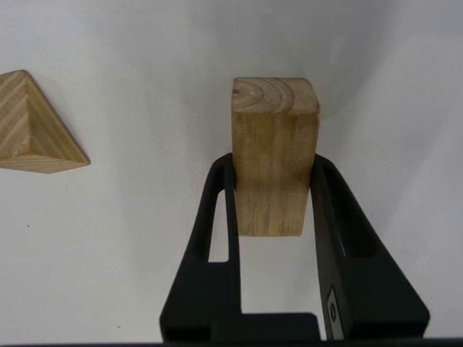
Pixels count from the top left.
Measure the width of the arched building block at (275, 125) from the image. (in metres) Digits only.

0.028

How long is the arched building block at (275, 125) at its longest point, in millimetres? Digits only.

64

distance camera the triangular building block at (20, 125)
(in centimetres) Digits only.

12.1

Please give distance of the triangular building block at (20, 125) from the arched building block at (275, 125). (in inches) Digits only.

3.9

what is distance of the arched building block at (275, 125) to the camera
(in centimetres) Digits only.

10.0

